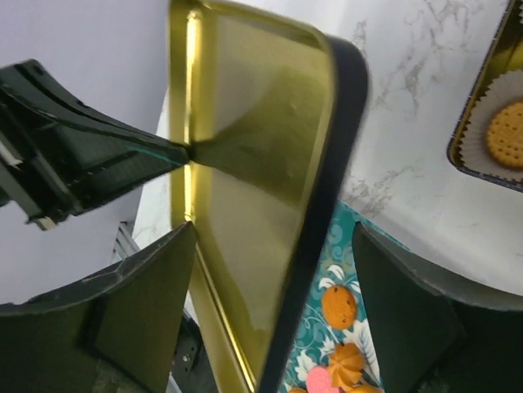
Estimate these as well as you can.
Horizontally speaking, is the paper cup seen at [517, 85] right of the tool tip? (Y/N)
Y.
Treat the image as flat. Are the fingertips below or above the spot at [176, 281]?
Above.
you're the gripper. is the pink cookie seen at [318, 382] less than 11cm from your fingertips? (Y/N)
N.
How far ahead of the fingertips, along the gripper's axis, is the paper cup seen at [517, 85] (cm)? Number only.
12.9
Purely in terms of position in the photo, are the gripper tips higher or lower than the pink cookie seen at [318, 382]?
Higher.
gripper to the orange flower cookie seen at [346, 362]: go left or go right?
right
